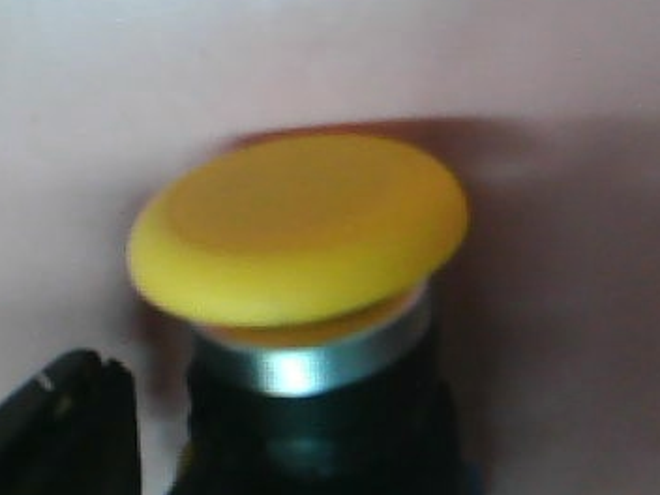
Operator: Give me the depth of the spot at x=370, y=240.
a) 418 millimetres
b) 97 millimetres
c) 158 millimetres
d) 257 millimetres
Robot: b
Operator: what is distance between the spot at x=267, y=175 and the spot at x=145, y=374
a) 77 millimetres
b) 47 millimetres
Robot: b
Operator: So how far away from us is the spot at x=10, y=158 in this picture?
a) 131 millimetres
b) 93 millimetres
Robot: a
